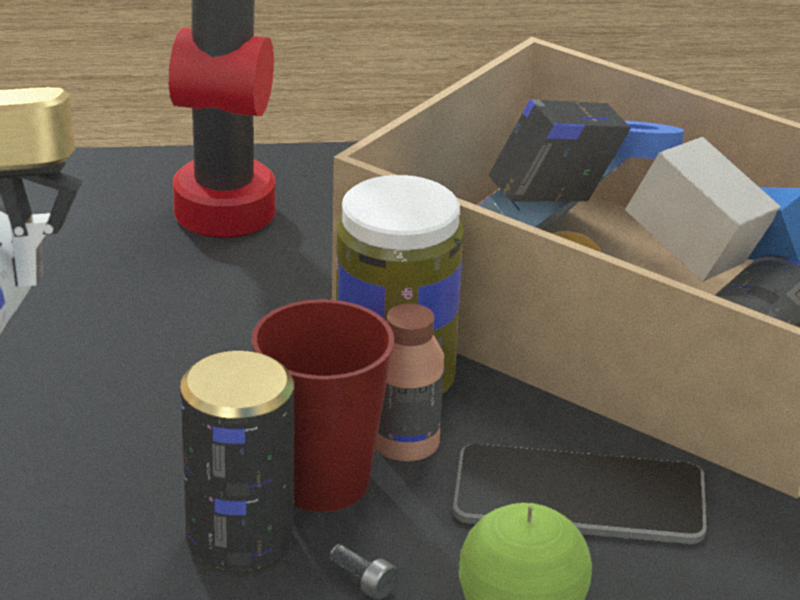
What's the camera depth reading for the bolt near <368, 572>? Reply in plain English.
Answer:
About 1.14 meters.
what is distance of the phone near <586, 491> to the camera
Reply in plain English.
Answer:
It's 1.23 meters away.
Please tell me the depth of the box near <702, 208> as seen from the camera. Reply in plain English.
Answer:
1.30 meters or so.
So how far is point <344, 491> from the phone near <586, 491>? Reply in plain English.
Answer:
About 0.16 meters, straight-line.
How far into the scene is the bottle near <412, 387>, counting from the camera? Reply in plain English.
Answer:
It's about 1.23 meters away.
